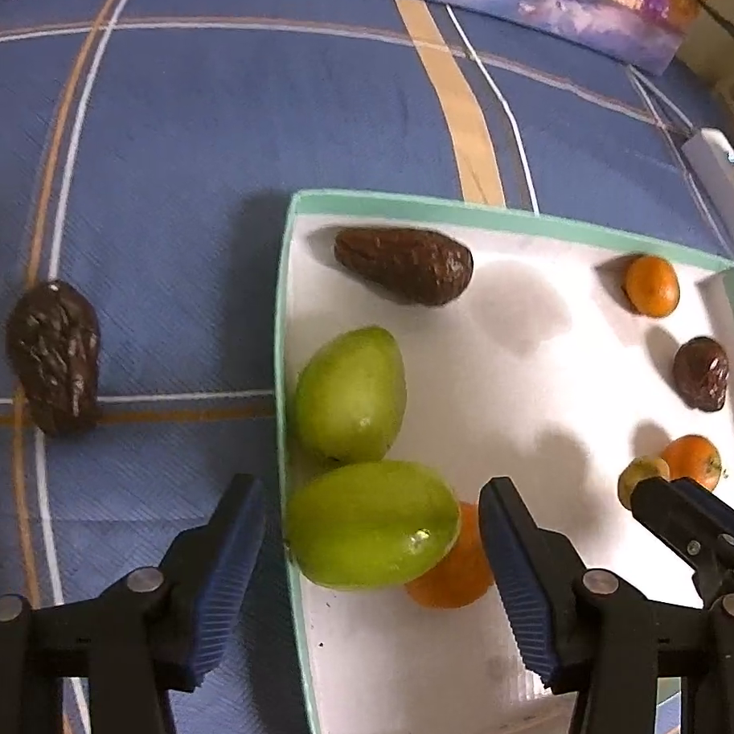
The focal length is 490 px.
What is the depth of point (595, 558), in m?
0.195
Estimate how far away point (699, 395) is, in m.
0.229
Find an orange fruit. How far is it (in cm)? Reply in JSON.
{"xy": [650, 284], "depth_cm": 23.2}
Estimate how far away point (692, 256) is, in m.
0.252
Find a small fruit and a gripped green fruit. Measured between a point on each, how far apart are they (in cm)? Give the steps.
Small fruit: at (690, 457), depth ≈ 19.8 cm
Gripped green fruit: at (379, 523), depth ≈ 12.5 cm
Offset across the image ≈ 15.5 cm
Depth offset = 19.8 - 12.5 = 7.3 cm
Total distance = √(offset across the image² + depth offset²) = √(15.5² + 7.3²) = 17.1 cm
